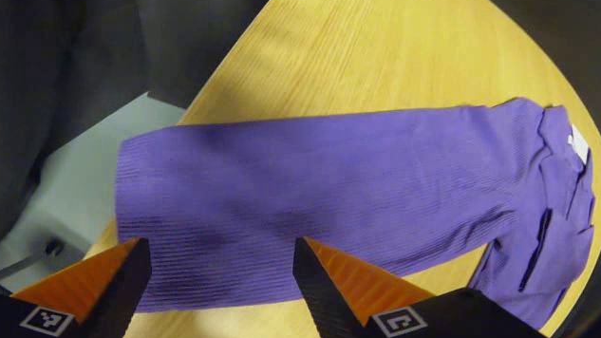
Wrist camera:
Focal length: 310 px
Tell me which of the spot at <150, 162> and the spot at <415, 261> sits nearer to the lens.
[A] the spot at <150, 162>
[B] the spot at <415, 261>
A
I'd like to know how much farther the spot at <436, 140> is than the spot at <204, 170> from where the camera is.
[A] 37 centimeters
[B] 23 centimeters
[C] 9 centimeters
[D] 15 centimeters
C
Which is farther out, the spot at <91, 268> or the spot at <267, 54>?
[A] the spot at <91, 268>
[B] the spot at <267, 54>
B
